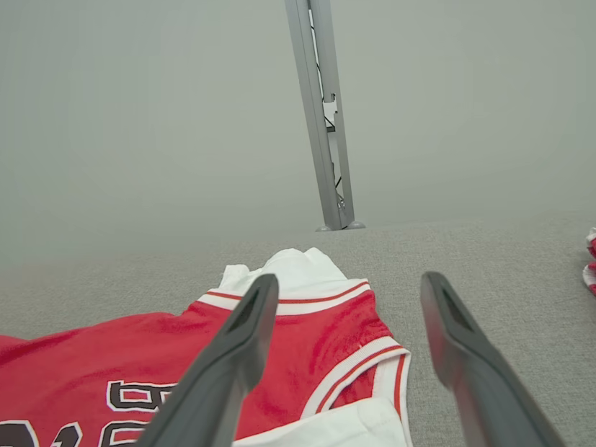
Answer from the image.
Can you tell if the surface at (594, 55) is closer to the camera than the surface at (307, 266)?
A: No B: Yes
A
What depth would a depth sensor at the camera report for the surface at (326, 99)?
A: 2958 mm B: 685 mm C: 6147 mm D: 1424 mm
B
Please report the distance between the lens and the surface at (171, 113).
A: 736 mm B: 1209 mm
A
What margin of depth does the surface at (353, 238) have over the surface at (496, 287)?
A: 152 mm B: 69 mm
A
